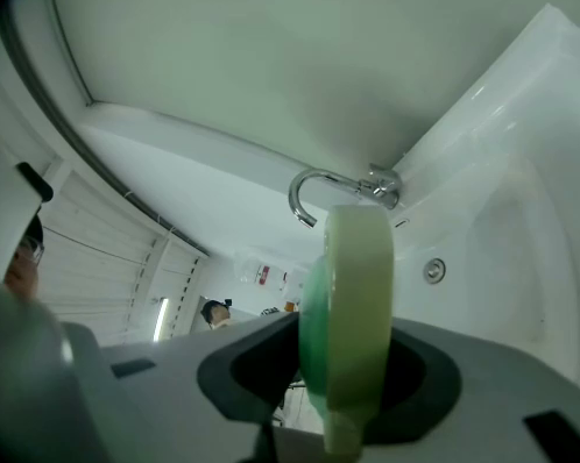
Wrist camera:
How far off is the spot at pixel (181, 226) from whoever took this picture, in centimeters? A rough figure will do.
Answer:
approx. 240 centimeters
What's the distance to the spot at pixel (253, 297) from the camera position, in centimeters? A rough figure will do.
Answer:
approx. 409 centimeters
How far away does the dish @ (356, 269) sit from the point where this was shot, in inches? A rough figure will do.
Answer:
approx. 3 inches
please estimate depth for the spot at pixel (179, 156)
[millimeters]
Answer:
approx. 649 millimeters
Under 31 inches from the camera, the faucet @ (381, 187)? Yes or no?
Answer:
yes
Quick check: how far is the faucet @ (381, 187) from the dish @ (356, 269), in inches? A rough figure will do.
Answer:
approx. 14 inches
